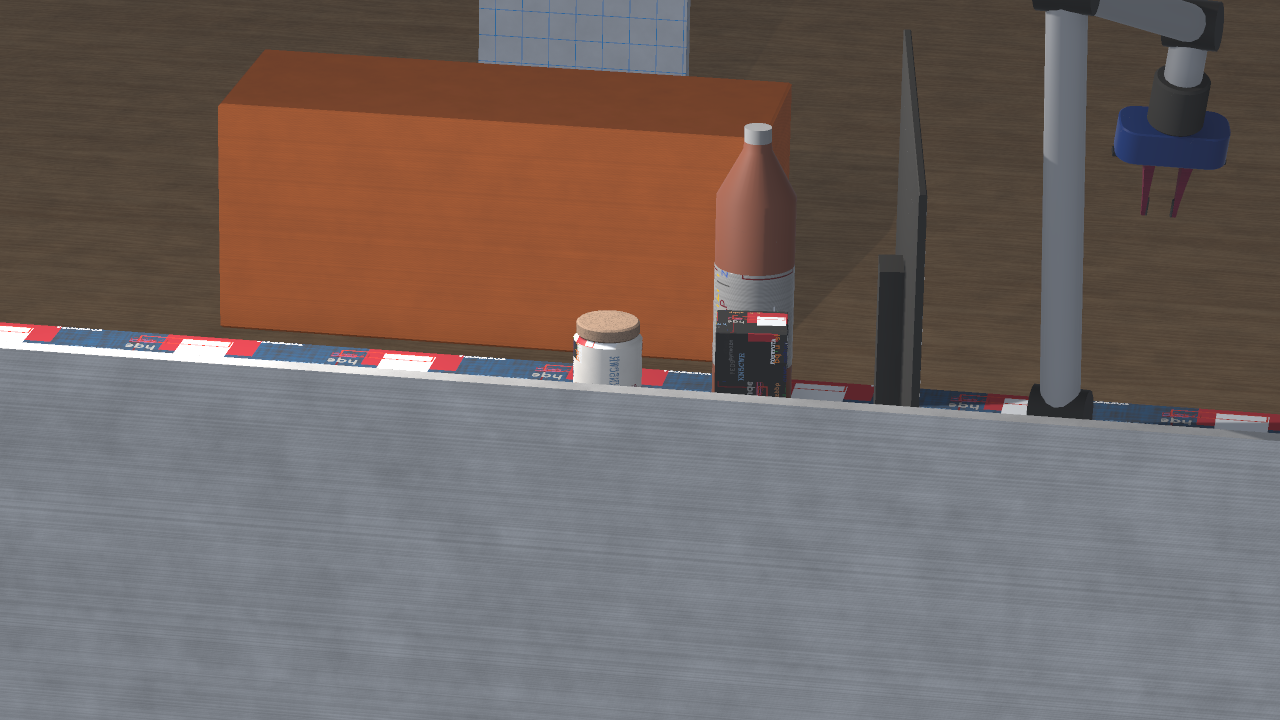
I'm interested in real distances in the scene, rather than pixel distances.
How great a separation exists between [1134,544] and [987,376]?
2796 millimetres

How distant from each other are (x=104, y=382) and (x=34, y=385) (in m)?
0.070

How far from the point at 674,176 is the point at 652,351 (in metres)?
0.279

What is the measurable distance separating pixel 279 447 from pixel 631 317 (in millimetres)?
680

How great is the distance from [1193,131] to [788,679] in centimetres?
107.1

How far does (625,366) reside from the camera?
5401mm

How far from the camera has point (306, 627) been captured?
4.909m

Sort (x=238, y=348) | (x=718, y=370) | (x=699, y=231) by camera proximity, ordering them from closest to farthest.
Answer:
(x=718, y=370) < (x=238, y=348) < (x=699, y=231)

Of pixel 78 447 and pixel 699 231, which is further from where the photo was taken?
pixel 699 231

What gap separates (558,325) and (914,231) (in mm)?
2683

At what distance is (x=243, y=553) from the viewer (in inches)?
192.64

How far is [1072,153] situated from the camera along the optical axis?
5.135 m

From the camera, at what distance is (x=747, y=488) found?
15.701 feet

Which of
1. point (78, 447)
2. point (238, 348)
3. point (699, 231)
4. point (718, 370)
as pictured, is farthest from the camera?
point (699, 231)

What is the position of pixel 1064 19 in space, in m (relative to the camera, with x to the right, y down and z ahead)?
(0.425, -0.341, 5.065)

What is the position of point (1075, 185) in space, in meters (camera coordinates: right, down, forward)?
(0.444, -0.178, 5.153)

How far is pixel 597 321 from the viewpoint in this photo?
5412 mm

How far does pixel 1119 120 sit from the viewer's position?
5645 mm

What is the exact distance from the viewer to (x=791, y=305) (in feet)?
18.190

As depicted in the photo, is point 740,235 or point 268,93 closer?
point 740,235

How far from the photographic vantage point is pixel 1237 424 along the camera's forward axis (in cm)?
553.8

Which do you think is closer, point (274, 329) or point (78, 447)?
point (78, 447)

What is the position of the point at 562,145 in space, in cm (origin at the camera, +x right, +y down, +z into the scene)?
(-11.5, -31.8, 748.9)
